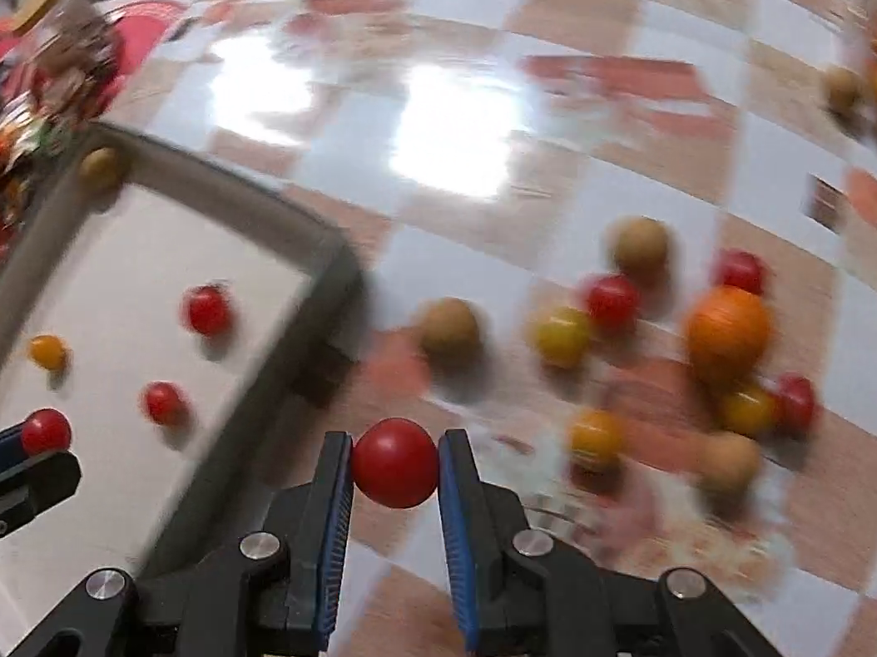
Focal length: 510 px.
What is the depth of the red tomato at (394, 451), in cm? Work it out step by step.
True span ≈ 2.1 cm
Edge pixels: (394, 418), (394, 508)
Span in pixels = 508 − 418 = 90 px
Distance = focal length × true span ÷ span in pixels = 510 × 2.1 ÷ 90 = 11.9 cm
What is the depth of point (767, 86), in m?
0.192
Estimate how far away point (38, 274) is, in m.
0.277
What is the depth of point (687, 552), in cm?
15.3
